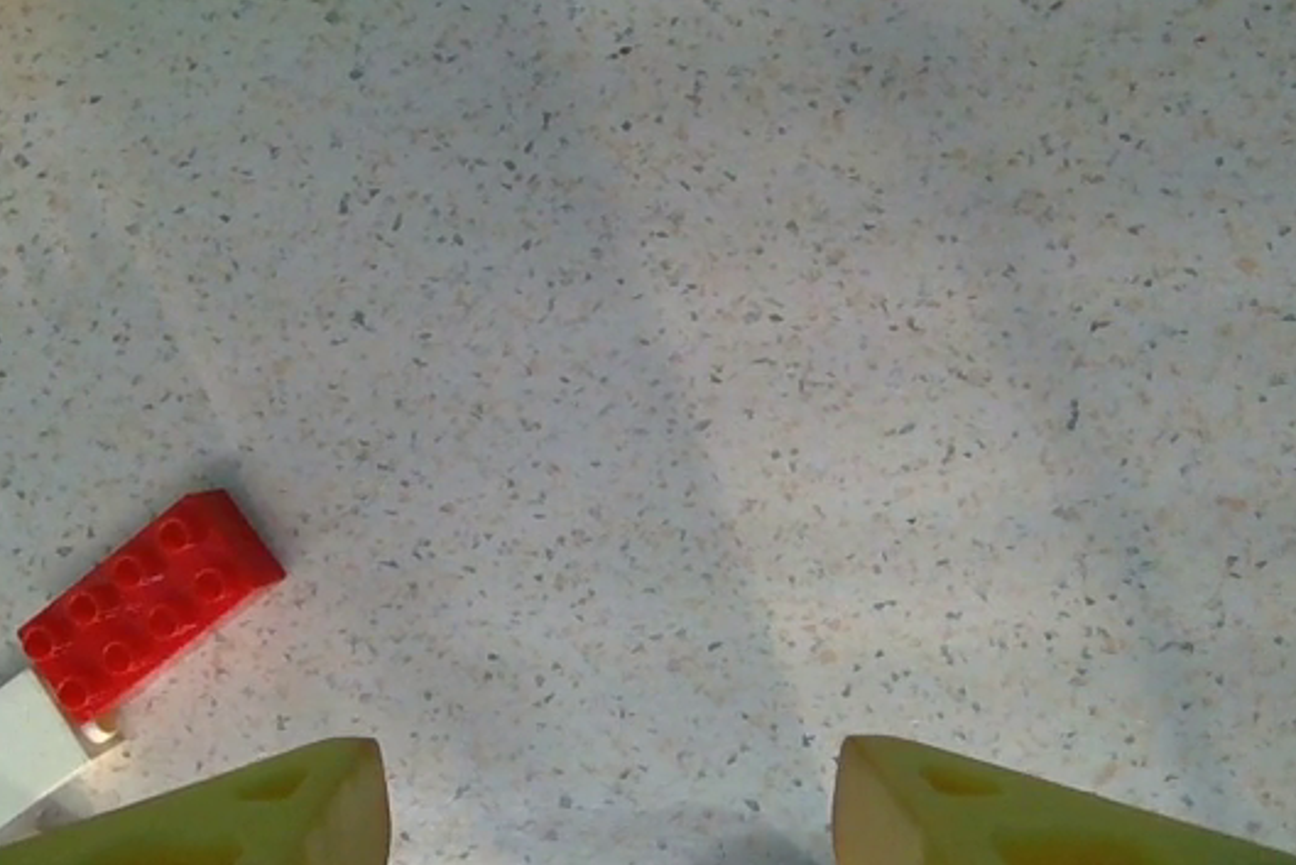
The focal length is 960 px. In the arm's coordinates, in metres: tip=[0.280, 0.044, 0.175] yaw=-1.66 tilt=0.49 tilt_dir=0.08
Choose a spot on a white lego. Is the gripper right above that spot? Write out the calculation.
White lego: pixel (11, 751)
Spot straight below the gripper: (660, 573)
Error right in the picture ≈ -0.178 m
Error up in the picture ≈ -0.048 m
Picture right, in the arm's axes = (cos(yaw), sin(yaw)) = (cos(-1.66), sin(-1.66)) = (-0.089, -0.996)
Picture up, in the arm's axes = (-sin(yaw), cos(yaw)) = (0.996, -0.089)
Move = error right · picture right + error up · picture up = -0.178 · (-0.089, -0.996) + (-0.048) · (0.996, -0.089) = (-0.032, 0.182) m
Goal = tip + move = (0.280, 0.044) + (-0.032, 0.182) = (0.248, 0.226) m
Length of the move = √((-0.032)² + 0.182²) = 0.185 m
Lined up (within 0.02 m)? 0.185 ≥ 0.02, so no
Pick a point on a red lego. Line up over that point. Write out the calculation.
Red lego: pixel (194, 564)
Spot straight below the gripper: (660, 573)
Error right in the picture ≈ -0.122 m
Error up in the picture ≈ 0.004 m
Picture right, in the arm's axes = (cos(yaw), sin(yaw)) = (cos(-1.66), sin(-1.66)) = (-0.089, -0.996)
Picture up, in the arm's axes = (-sin(yaw), cos(yaw)) = (0.996, -0.089)
Move = error right · picture right + error up · picture up = -0.122 · (-0.089, -0.996) + 0.004 · (0.996, -0.089) = (0.015, 0.121) m
Goal = tip + move = (0.280, 0.044) + (0.015, 0.121) = (0.295, 0.165) m
Length of the move = √(0.015² + 0.121²) = 0.122 m
Lined up before the move (within 0.02 m)? 0.122 ≥ 0.02, so no
